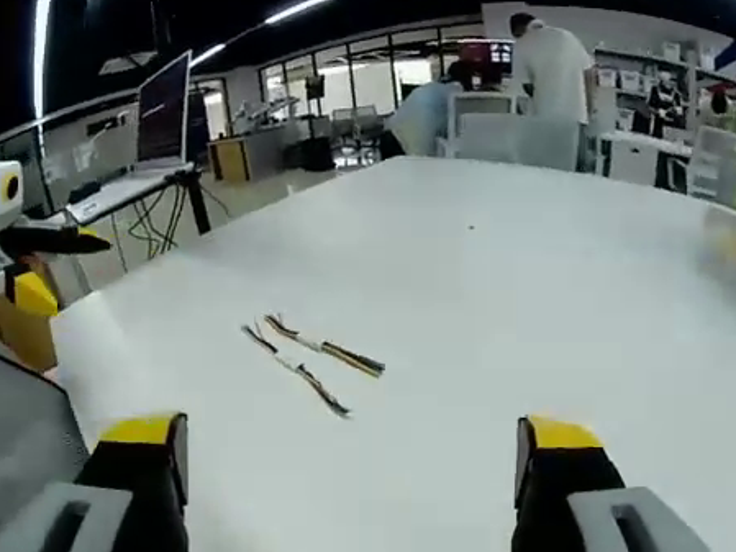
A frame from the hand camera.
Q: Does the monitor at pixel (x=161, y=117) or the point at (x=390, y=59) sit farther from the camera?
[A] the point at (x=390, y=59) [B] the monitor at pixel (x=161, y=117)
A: [A] the point at (x=390, y=59)
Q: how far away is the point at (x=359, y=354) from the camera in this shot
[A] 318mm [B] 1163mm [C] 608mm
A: [A] 318mm
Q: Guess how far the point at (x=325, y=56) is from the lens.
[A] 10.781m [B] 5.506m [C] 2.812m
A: [B] 5.506m
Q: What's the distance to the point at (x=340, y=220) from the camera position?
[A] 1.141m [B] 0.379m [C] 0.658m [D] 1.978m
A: [C] 0.658m
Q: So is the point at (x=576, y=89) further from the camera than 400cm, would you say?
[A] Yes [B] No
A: [B] No
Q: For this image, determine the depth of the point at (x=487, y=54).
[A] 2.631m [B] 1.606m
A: [A] 2.631m
